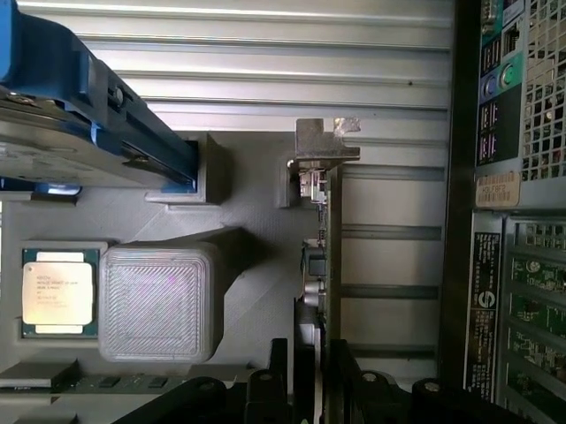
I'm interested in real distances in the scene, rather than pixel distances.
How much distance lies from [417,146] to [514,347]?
133 mm

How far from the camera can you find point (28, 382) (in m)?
0.195

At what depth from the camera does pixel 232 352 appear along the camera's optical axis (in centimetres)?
22.0

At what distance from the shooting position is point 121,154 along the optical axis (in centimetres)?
11.8

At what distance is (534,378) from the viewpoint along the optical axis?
18.2cm

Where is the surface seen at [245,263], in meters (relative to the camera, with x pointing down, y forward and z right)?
(0.030, 0.220, -0.023)

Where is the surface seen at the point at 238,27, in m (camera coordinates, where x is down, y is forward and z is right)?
(-0.125, 0.229, -0.029)

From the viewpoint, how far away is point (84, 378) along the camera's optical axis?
213 mm

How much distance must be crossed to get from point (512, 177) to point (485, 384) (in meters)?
0.128

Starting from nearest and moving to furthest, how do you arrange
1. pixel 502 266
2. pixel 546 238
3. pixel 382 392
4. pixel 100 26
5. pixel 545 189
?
pixel 382 392 → pixel 545 189 → pixel 546 238 → pixel 502 266 → pixel 100 26

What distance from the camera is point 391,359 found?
22.8 cm

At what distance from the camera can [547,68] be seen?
15.5 cm

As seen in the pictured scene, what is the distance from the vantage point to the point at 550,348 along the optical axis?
0.563ft

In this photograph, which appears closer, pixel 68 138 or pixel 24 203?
pixel 68 138

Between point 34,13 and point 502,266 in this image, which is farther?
point 34,13

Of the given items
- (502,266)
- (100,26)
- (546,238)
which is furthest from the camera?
(100,26)

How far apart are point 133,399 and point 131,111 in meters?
0.169

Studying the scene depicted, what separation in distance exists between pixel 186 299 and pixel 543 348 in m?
0.189

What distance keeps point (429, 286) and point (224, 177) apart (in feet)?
0.496

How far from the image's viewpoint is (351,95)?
229 mm

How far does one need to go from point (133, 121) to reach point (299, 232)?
0.133m

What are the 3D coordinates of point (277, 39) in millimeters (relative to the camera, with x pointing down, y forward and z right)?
(-117, 229, -3)

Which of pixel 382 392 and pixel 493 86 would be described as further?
pixel 493 86
